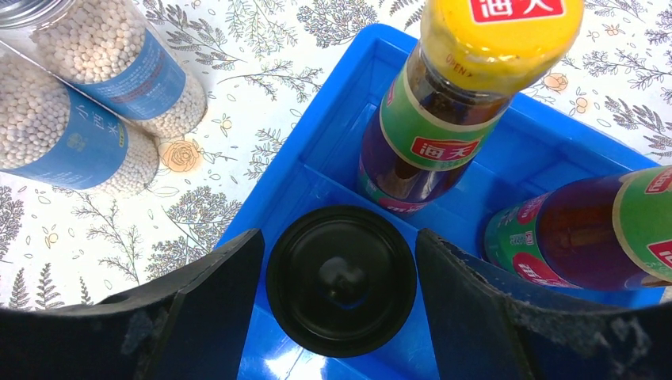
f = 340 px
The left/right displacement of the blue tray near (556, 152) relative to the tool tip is 12.5 cm right.
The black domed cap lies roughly 4.6 cm from the fingertips.
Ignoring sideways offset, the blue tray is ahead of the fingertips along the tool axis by 6.2 cm.
